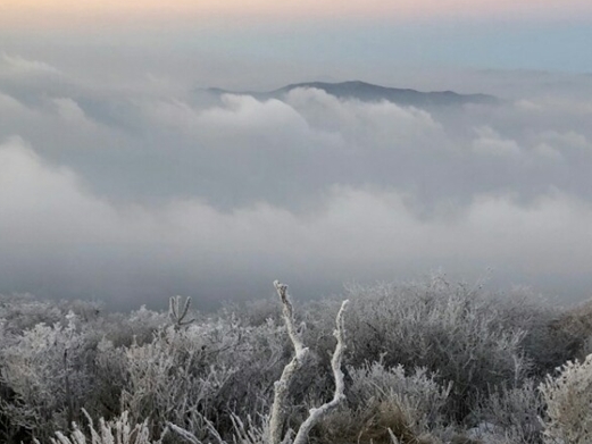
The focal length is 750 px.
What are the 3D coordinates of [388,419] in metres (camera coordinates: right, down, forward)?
(0.72, 1.54, 5.71)

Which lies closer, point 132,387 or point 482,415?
point 132,387

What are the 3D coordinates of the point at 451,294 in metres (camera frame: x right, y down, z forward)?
(2.54, 1.19, 12.01)

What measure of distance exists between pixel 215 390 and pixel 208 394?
0.24 ft

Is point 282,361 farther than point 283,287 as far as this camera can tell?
Yes

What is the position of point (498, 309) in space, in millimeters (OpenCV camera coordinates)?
(3670, 1588, 13317)

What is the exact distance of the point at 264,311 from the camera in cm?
1730

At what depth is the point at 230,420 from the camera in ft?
18.7

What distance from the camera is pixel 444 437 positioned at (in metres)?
5.77

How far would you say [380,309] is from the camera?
10622 mm

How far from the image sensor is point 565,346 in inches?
488

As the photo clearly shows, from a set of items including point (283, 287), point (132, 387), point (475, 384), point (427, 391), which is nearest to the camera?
point (283, 287)

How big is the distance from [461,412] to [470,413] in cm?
37

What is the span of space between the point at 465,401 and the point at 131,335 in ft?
21.0

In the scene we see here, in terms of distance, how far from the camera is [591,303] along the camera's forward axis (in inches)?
658

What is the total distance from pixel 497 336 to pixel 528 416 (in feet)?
11.4

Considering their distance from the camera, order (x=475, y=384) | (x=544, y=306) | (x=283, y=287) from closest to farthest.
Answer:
(x=283, y=287) → (x=475, y=384) → (x=544, y=306)

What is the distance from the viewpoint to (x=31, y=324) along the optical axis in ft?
45.8

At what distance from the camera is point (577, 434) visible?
4.30 metres

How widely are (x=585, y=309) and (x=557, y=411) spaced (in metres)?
12.6

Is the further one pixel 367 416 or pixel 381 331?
pixel 381 331

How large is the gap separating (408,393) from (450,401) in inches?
66.1

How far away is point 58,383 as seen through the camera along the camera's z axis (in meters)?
5.69
